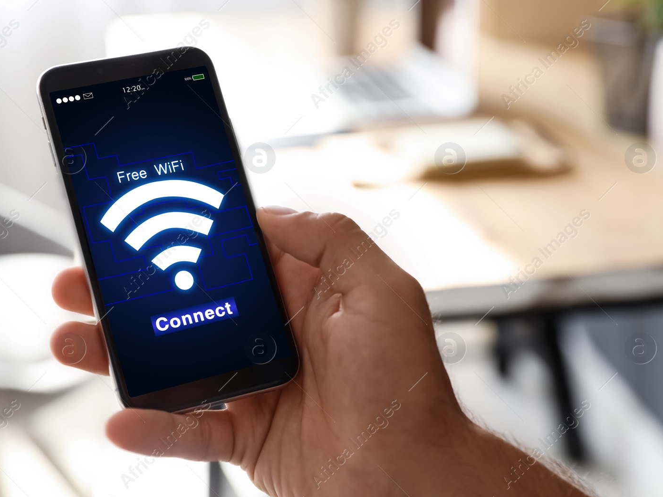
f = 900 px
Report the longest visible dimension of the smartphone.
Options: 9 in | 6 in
6 in
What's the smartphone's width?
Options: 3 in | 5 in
3 in
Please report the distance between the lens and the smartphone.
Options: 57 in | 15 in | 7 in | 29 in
15 in
